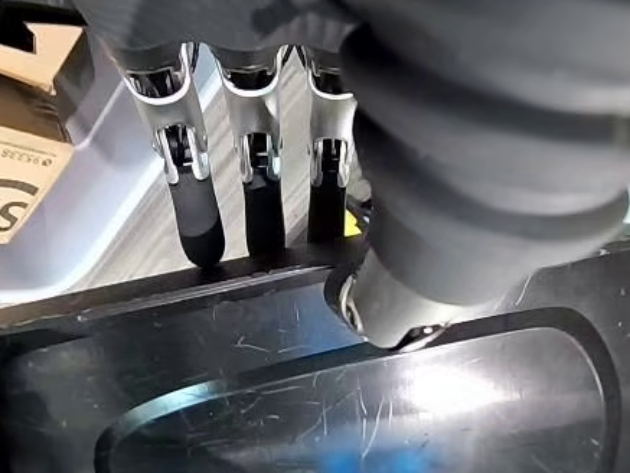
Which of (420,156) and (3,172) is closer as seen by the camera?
(420,156)

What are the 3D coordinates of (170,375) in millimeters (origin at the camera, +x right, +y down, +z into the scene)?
(-54, 52, 161)

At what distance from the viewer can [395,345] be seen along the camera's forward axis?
110 mm

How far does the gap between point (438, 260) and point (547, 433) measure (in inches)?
5.60

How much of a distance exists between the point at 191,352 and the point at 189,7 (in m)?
0.114

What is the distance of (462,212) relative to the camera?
6.5cm

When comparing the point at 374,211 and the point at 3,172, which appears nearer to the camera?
the point at 374,211

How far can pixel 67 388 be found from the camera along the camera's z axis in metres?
0.166

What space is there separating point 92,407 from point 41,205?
0.443m

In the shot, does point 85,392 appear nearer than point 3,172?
Yes

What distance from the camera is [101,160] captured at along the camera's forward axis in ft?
1.624

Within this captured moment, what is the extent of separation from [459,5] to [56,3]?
0.466 metres

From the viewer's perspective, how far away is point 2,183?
440 mm

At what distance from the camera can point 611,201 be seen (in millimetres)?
63

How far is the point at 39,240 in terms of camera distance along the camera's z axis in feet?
1.728

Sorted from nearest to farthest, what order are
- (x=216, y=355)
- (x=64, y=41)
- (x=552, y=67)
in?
(x=552, y=67) → (x=216, y=355) → (x=64, y=41)

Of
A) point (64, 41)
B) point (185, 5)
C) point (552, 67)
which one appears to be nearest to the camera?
point (552, 67)

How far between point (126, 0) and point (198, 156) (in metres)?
0.063

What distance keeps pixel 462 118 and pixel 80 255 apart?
54.5cm

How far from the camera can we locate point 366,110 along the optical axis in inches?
2.74

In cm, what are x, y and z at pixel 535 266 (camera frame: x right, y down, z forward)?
(3.3, 0.5, 6.9)

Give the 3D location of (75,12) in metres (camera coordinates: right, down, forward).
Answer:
(-0.221, -0.206, 0.418)

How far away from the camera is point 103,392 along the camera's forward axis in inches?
6.50
